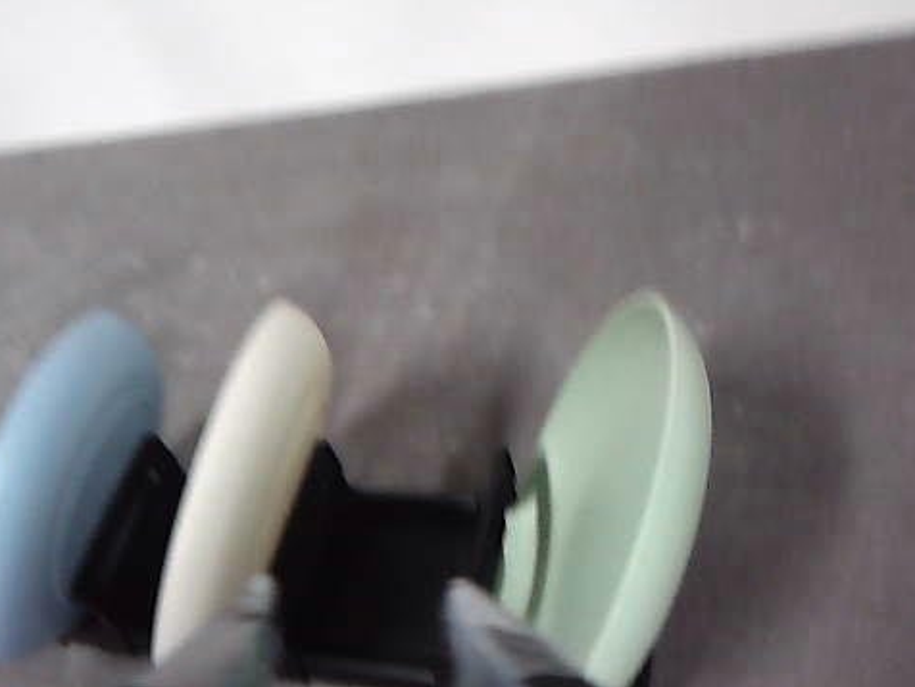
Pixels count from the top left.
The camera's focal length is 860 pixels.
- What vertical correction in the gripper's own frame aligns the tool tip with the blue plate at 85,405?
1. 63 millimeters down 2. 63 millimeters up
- 1.
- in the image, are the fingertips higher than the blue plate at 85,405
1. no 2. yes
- 1.
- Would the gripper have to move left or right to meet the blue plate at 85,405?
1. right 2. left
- 2.
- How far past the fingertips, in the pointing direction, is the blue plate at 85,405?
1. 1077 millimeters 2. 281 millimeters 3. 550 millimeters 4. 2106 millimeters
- 2.
